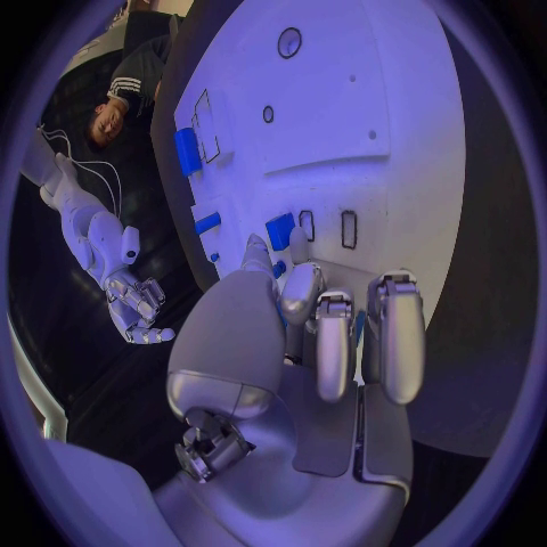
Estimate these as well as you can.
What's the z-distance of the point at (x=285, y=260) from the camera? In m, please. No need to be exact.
0.18

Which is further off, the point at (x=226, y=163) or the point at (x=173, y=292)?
point at (x=173, y=292)

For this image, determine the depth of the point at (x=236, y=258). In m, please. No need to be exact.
0.24

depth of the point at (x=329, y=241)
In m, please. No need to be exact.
0.12

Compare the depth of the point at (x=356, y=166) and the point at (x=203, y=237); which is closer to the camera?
point at (x=356, y=166)

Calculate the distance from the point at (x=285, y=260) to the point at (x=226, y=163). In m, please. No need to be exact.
0.13

